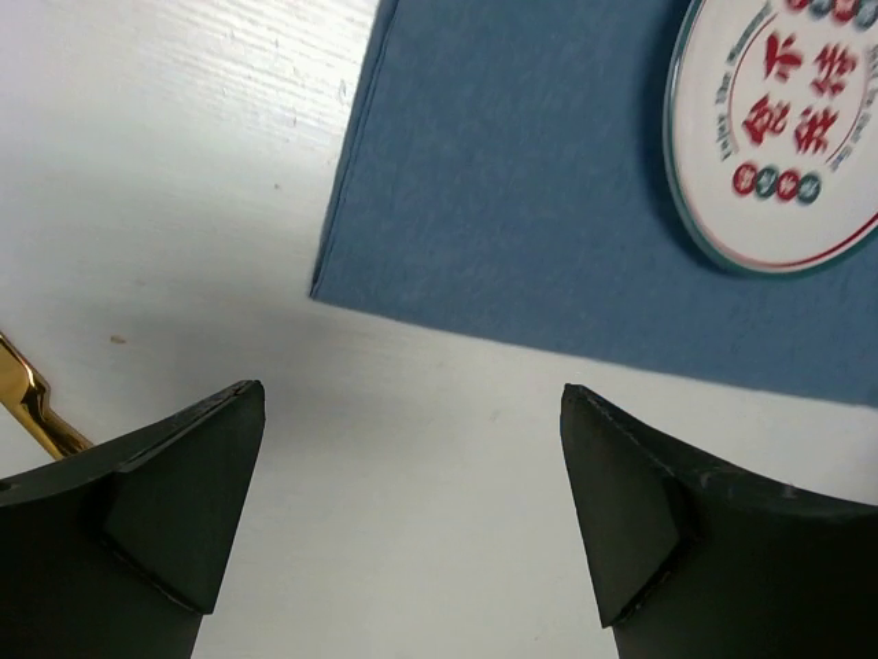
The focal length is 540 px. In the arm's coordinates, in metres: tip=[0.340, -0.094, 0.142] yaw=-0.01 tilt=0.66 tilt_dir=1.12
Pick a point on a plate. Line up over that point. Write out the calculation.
Plate: at (773, 154)
Going straight down, the gripper lands at: (338, 297)
Offset right in the picture ≈ 0.248 m
Offset up in the picture ≈ 0.069 m
Picture right, in the arm's axes = (cos(yaw), sin(yaw)) = (cos(-0.01), sin(-0.01)) = (1.000, -0.010)
Picture up, in the arm's axes = (-sin(yaw), cos(yaw)) = (0.010, 1.000)
Move = offset right × picture right + offset up × picture up = 0.248 × (1.000, -0.010) + 0.069 × (0.010, 1.000) = (0.249, 0.067) m
Target = tip + move = (0.340, -0.094) + (0.249, 0.067) = (0.589, -0.027) m
Length of the move = √(0.249² + 0.067²) = 0.258 m
Lined up already (within 0.02 m)? 0.258 ≥ 0.02, so no
